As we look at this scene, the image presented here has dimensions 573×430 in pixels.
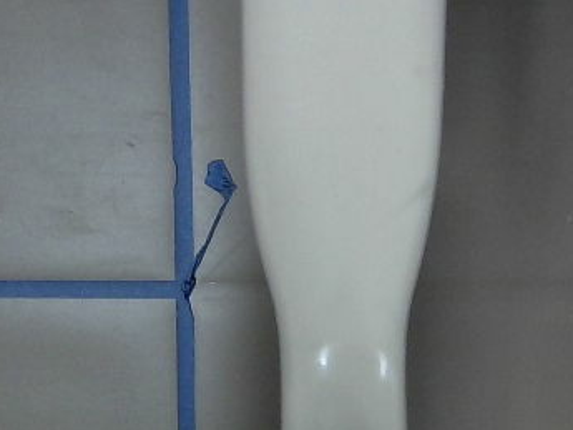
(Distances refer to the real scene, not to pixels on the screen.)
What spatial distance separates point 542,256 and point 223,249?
6.70 inches

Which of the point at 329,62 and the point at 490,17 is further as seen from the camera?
the point at 490,17

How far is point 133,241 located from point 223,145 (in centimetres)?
7.1

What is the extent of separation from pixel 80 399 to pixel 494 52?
0.290 meters

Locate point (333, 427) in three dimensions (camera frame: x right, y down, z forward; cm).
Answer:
(0.8, 3.9, 13.9)

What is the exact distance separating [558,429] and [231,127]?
0.248m

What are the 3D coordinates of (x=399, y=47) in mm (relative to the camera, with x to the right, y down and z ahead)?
(21, -31, 142)

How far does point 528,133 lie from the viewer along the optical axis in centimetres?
39.8

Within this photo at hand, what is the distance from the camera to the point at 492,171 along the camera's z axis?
40.2 cm

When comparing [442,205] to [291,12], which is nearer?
[291,12]

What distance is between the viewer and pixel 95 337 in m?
0.422

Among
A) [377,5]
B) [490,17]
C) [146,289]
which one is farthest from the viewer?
[146,289]

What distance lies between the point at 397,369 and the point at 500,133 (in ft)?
0.914

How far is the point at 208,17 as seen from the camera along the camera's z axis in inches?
15.28

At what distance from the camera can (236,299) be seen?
0.417 meters

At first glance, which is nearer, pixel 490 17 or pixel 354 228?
pixel 354 228

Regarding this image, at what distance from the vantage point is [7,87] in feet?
1.297

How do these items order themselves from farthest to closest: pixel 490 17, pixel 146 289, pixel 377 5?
1. pixel 146 289
2. pixel 490 17
3. pixel 377 5

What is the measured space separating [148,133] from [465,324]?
0.651ft

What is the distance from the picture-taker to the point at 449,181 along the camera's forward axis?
0.403 meters

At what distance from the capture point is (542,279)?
1.354 feet

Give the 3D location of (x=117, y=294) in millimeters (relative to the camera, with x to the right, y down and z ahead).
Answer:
(-92, 43, 417)

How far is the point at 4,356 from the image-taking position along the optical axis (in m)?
0.425
